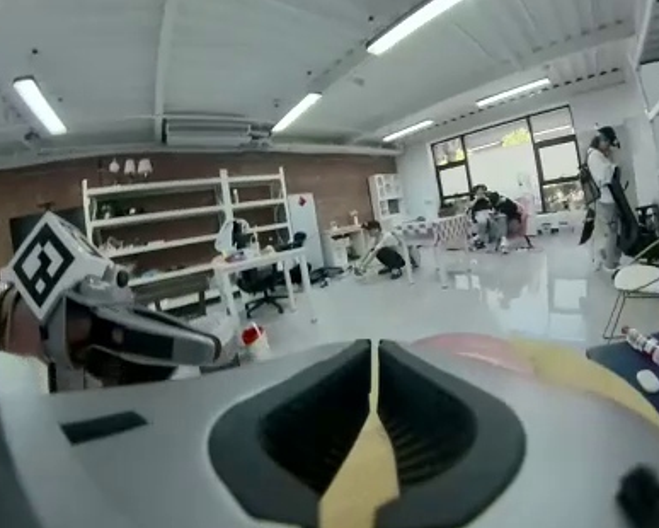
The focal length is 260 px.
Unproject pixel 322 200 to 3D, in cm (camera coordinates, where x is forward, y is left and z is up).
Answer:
(552.6, 17.0, 138.9)

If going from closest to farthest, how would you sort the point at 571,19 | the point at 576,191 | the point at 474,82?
the point at 571,19 → the point at 474,82 → the point at 576,191

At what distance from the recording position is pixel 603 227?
1.68 metres

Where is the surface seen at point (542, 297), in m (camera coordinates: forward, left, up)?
(1.995, -2.022, -0.408)

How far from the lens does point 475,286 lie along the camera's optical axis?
8.999 ft

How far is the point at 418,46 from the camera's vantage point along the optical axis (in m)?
2.25

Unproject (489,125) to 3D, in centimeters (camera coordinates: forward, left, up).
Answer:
(400.0, -318.0, 273.2)

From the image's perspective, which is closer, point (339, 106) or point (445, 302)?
point (445, 302)

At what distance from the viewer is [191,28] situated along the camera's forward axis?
1649mm

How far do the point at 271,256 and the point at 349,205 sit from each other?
3797 mm

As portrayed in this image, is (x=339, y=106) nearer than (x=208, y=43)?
No

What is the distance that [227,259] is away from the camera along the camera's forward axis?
7.640 feet

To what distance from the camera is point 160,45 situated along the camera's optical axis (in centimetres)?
157.5

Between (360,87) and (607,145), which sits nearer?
(607,145)

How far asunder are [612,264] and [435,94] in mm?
3664

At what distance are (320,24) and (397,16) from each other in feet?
2.57

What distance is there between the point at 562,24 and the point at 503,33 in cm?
80.5

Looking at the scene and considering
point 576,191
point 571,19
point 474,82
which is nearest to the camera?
point 571,19

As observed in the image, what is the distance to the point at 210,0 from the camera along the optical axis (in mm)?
1375

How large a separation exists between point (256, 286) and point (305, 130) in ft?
11.19

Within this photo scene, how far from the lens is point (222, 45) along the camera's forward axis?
6.504 ft

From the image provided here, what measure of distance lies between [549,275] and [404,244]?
1.83 m

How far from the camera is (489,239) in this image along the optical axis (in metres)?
4.62
